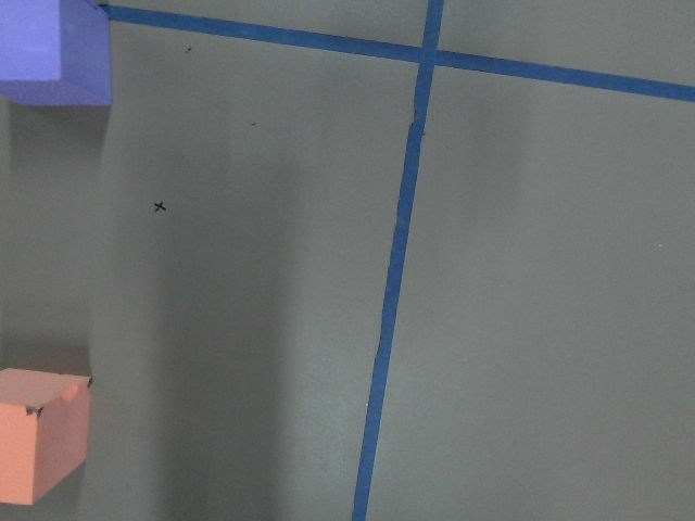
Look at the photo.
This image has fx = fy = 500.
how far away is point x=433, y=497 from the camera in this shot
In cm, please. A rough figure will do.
36 cm

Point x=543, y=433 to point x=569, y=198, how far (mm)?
165 mm

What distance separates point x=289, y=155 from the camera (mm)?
339 mm

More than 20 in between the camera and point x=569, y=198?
no

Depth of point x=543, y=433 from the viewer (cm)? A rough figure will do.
35 cm

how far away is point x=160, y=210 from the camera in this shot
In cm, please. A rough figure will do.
34 cm

